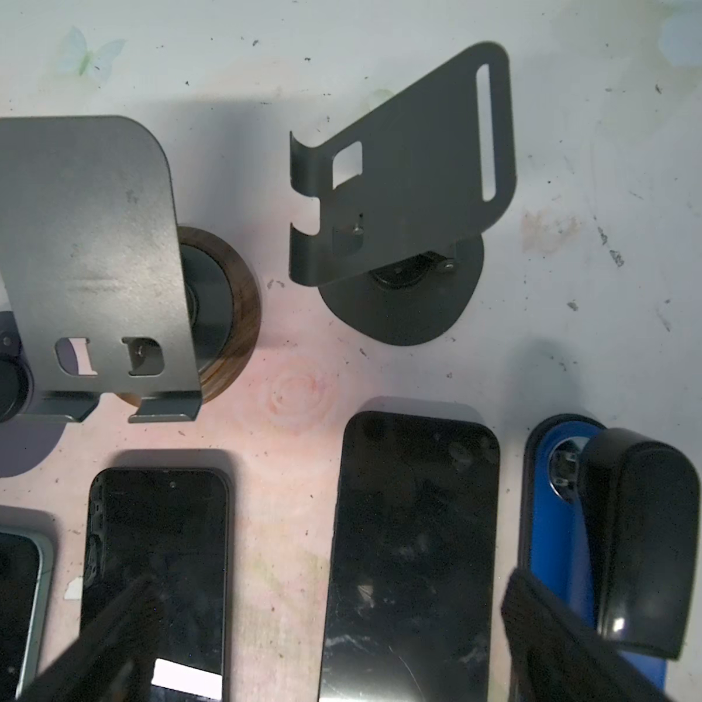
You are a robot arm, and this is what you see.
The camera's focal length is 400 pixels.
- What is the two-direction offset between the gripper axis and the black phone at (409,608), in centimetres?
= right by 3.8; down by 8.1
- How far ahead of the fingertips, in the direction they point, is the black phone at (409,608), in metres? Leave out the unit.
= 0.050
